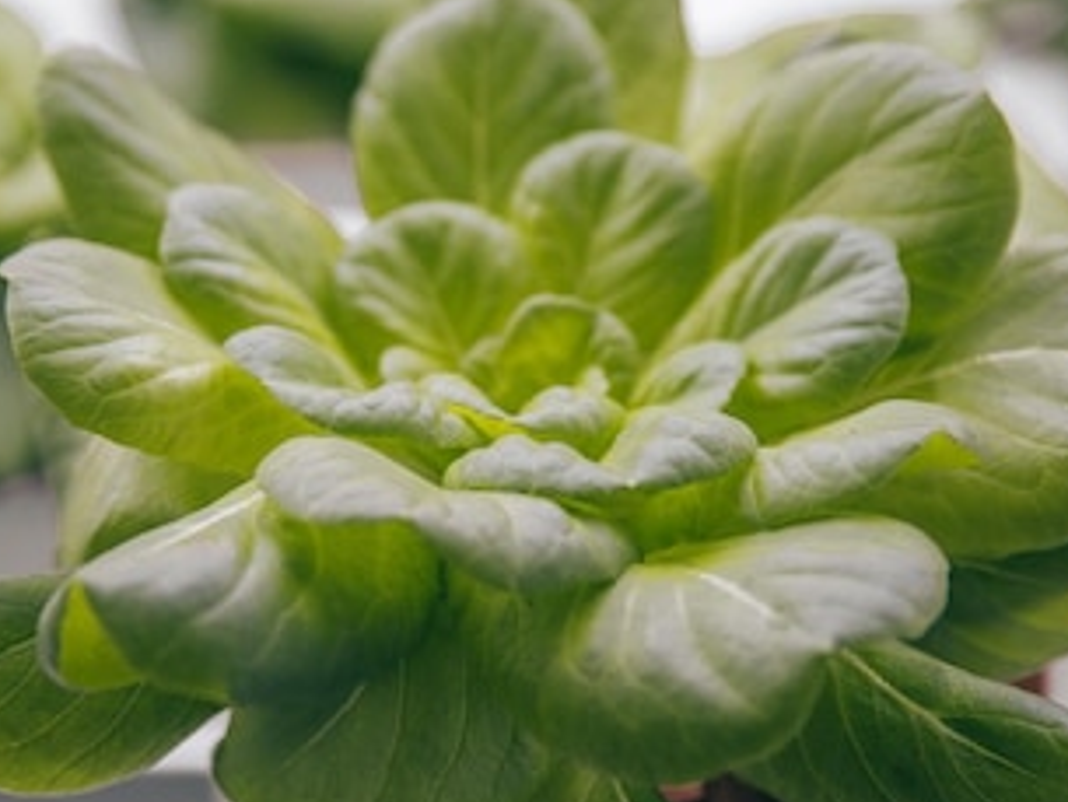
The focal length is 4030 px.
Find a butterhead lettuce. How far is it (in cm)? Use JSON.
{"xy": [579, 460], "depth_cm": 78.0}
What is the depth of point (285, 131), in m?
1.15
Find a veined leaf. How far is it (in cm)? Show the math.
Pixel: (723, 642)
Edge pixels: (537, 723), (940, 555)
Span in pixels = √((940 − 537)² + (723 − 555)²) = 437 px
True span ≈ 8.1 cm
Depth = focal length × true span / span in pixels = 4030 × 8.1 / 437 = 74.7 cm
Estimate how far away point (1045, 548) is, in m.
0.83
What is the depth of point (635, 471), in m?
0.77
